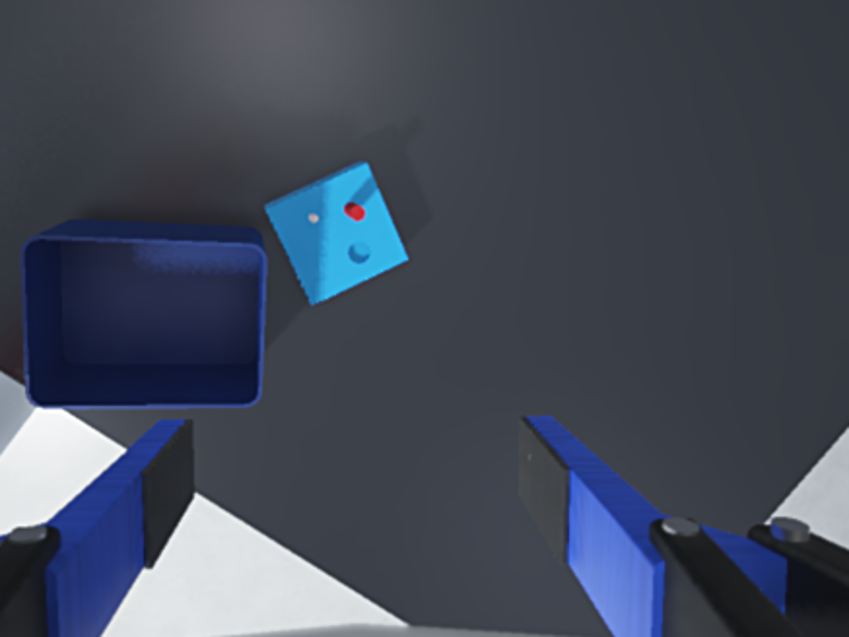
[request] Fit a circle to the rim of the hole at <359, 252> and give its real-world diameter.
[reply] 1.6 centimetres.
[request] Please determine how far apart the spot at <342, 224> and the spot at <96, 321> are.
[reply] 18.8 centimetres.
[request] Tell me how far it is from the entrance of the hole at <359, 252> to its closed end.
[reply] 0.5 centimetres.
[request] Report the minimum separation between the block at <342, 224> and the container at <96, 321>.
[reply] 1.1 centimetres.
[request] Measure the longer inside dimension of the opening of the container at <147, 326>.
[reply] 13.5 centimetres.
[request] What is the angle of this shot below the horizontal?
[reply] 68 deg.
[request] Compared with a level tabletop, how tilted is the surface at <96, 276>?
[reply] 0 deg.
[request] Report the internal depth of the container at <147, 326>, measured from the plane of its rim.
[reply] 7.7 centimetres.
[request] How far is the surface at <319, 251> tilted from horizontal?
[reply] 0 deg.
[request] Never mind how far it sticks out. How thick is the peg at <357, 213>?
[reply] 1.0 centimetres.
